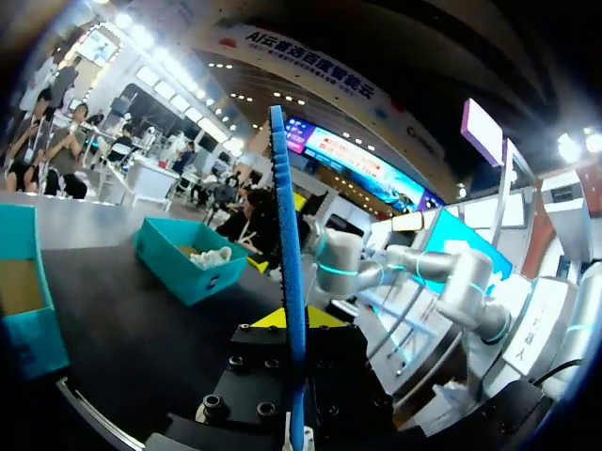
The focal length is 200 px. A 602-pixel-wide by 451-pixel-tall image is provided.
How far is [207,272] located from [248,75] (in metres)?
6.909

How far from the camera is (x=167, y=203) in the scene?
1416mm

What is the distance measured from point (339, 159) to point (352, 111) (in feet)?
6.182

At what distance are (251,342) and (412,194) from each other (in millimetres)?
6833

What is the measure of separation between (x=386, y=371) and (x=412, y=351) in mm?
683

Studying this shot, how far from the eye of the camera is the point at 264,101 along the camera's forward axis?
617.9 centimetres

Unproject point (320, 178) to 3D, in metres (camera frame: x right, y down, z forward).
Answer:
(0.705, -1.729, 6.550)

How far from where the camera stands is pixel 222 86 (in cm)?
553.0

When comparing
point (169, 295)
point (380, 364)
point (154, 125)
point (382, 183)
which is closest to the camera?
point (169, 295)

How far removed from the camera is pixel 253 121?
6.766 meters

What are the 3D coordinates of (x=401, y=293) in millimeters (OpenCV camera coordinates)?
(2289, 1428, 3906)

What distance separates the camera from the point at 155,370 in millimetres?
233

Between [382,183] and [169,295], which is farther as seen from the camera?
[382,183]

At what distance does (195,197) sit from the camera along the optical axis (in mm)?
4540

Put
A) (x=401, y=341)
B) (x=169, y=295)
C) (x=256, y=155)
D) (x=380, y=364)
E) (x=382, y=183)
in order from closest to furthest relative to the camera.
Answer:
(x=169, y=295)
(x=380, y=364)
(x=401, y=341)
(x=382, y=183)
(x=256, y=155)

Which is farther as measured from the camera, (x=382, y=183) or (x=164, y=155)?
(x=382, y=183)

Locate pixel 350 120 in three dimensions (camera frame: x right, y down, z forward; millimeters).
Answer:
(1547, -3324, 5253)

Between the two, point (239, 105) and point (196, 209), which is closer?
point (196, 209)

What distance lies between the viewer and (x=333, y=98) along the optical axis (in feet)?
14.685

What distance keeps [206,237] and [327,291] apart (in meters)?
0.633

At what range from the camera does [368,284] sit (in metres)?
0.552

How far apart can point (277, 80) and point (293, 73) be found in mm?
689

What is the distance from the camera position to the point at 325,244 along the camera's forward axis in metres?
0.475
